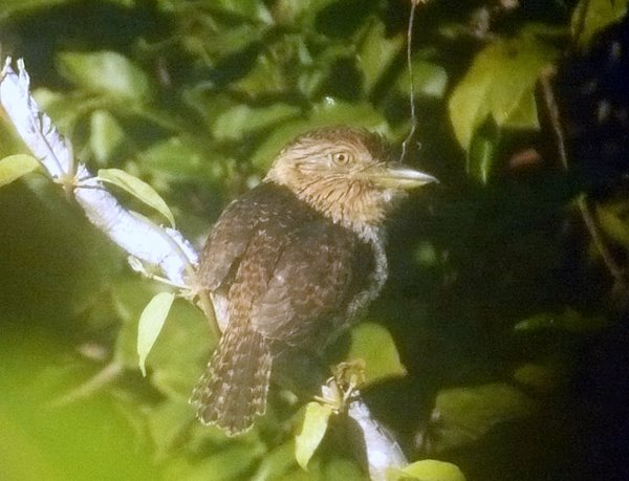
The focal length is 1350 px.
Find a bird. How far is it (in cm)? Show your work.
Location: (295, 262)
Endpoints: (204, 423), (370, 132)
Size in pixels = √((370 - 204)² + (423 - 132)²) = 335 px
Physical size ≈ 16.4 cm
Distance from the camera = focal length × physical size / size in pixels = 1350 × 16.4 / 335 = 66.1 cm
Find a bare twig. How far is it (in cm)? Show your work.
Location: (582, 198)
Endpoints: (542, 74), (617, 286)
Size in pixels = √((617 - 542)² + (286 - 74)²) = 225 px
Physical size ≈ 11.6 cm
Distance from the camera = focal length × physical size / size in pixels = 1350 × 11.6 / 225 = 69.6 cm
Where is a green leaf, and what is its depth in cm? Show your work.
Location: (500, 87)
Endpoints: (455, 134), (541, 42)
Size in pixels = √((541 - 455)² + (134 - 42)²) = 126 px
Physical size ≈ 6.3 cm
Distance from the camera = focal length × physical size / size in pixels = 1350 × 6.3 / 126 = 67.5 cm
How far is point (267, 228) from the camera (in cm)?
66.2
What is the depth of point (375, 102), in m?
0.670
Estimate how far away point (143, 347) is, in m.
0.650
